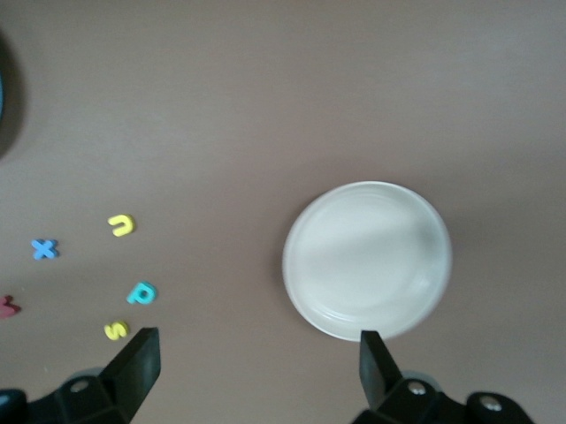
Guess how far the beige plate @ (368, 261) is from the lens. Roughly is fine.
Approx. 426 millimeters.
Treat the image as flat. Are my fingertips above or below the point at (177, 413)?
Above.
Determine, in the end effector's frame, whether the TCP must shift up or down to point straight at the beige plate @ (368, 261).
Down.
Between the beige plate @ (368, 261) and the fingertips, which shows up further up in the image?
The beige plate @ (368, 261).
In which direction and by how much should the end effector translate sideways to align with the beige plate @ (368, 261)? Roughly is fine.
117 millimeters right.
